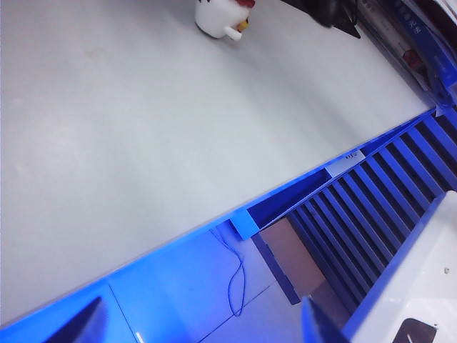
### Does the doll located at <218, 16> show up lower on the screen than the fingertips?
No.

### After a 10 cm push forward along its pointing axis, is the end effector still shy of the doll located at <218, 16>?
Yes.

